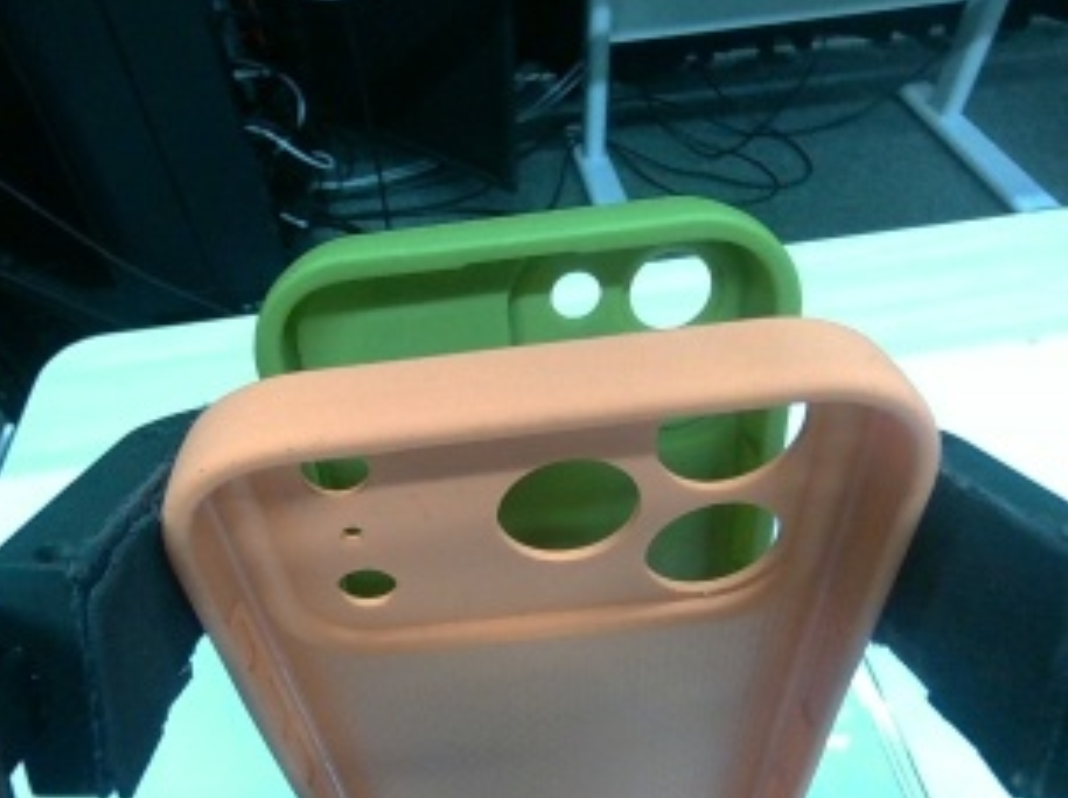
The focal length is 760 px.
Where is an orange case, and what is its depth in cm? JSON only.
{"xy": [488, 677], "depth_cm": 9.7}
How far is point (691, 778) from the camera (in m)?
0.120
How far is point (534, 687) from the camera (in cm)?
9.8
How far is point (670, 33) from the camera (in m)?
1.484
